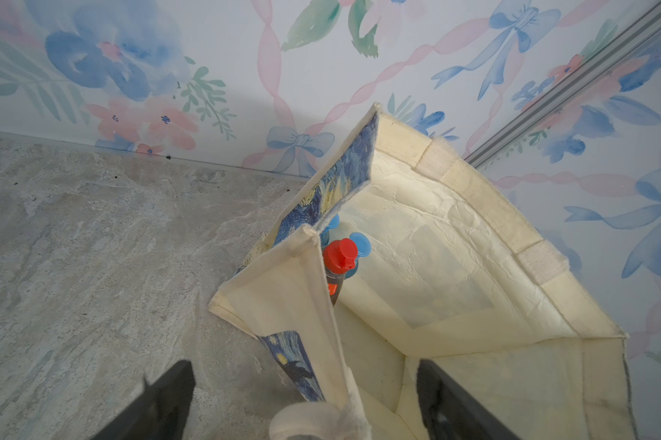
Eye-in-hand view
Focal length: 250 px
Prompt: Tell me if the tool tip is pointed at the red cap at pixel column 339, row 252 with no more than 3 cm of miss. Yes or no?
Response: no

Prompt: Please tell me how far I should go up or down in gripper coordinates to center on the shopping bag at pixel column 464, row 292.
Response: down by 14.3 cm

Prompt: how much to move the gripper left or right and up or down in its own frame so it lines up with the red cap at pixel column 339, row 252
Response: right by 3.2 cm / down by 3.8 cm

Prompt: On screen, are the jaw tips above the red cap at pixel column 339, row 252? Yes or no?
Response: no

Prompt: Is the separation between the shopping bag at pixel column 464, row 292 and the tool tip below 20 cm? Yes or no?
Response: no

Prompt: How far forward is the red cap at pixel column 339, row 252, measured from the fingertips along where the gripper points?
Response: 13.8 cm

